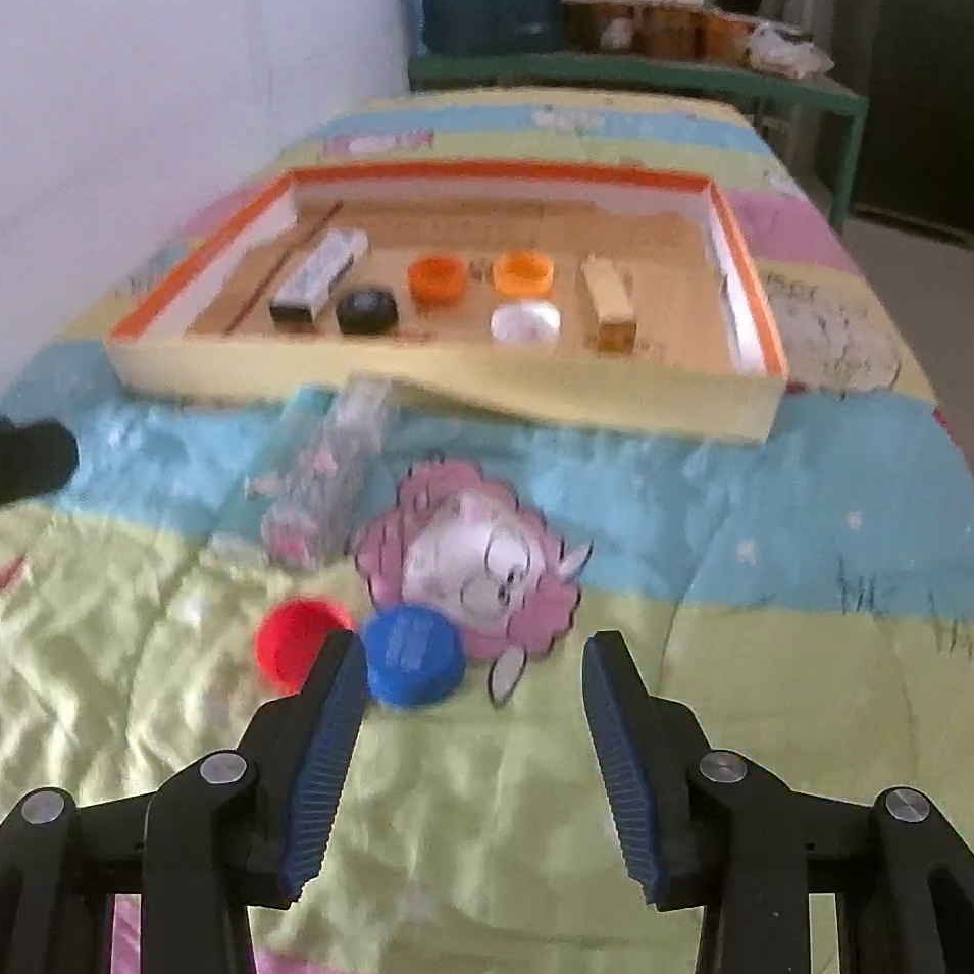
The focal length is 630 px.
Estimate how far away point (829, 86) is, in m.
0.831
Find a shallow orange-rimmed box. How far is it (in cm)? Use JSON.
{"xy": [646, 234], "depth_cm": 35.7}
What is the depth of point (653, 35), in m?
0.874
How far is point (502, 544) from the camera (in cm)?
20.4
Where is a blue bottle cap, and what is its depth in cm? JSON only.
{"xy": [414, 648], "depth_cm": 16.8}
